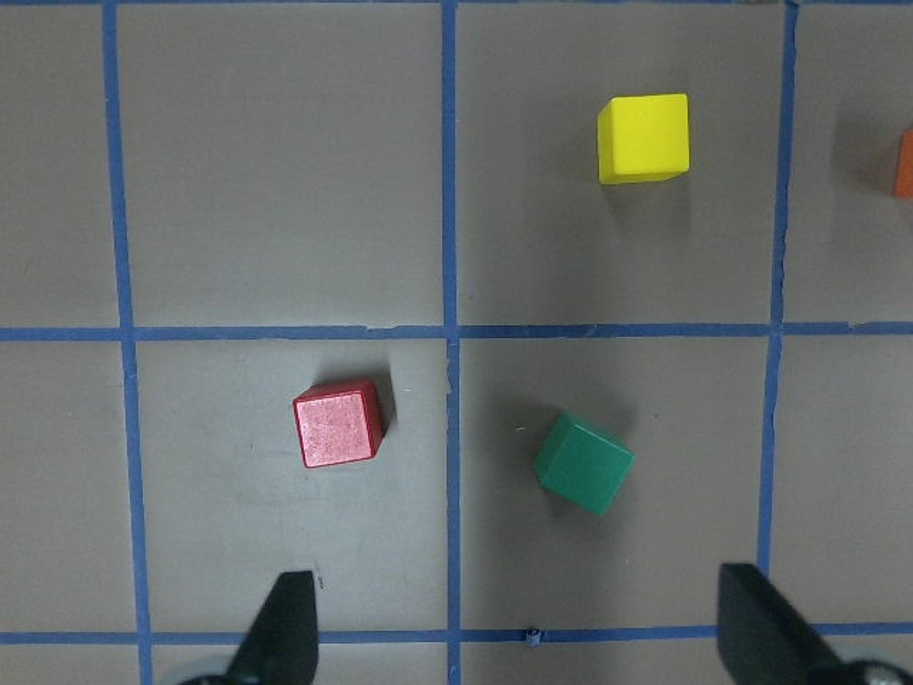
Query: Which way would a fan aimed from the green block at (585, 464) at the red block at (337, 414) push the air, right or left as seen by the camera?
Result: left
Query: After rotating the image a quarter turn to the left, would the red block at (337, 414) sit above or below the yellow block at (645, 127)?
Result: below
Query: Counting pixel rows from the top of the image, which of the yellow block at (645, 127) or the red block at (337, 414) has the lower row index?
Result: the yellow block
